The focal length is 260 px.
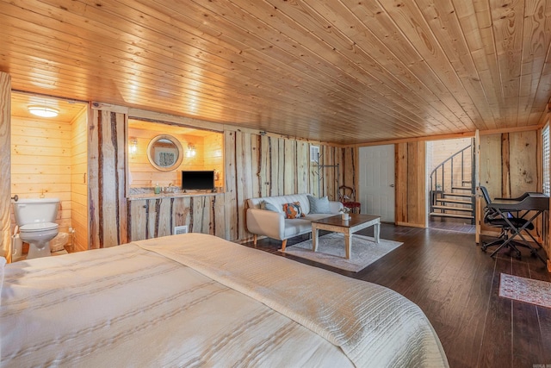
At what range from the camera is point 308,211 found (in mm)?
5535

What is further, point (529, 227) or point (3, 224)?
point (529, 227)

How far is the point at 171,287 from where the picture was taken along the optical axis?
121 cm

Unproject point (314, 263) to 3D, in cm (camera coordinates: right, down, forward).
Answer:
(54, 109, 354)

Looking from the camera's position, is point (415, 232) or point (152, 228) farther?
point (415, 232)

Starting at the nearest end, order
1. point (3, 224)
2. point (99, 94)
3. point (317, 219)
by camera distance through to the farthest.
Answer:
1. point (3, 224)
2. point (99, 94)
3. point (317, 219)

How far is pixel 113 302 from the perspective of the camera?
3.51 ft

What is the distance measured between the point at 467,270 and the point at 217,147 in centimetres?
428

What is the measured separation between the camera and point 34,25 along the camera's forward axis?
158cm

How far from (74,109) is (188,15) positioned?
2899 mm

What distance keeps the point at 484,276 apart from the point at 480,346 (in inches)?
62.9

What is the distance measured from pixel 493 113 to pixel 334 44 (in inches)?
135

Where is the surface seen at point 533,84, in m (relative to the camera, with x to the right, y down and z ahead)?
(2.63, -1.02, 2.62)

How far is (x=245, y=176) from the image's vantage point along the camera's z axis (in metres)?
4.82

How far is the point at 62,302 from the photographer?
42.1 inches

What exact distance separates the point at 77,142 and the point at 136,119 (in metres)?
1.01

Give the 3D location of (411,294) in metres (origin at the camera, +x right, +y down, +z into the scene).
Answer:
(1.39, 1.12, 2.61)

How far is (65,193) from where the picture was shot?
406 centimetres

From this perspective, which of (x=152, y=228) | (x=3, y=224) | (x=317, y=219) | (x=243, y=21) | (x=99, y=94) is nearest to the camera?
(x=243, y=21)

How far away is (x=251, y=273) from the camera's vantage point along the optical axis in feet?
4.39

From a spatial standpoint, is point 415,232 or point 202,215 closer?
point 202,215

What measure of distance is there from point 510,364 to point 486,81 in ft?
7.96

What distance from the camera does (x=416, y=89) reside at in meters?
2.74
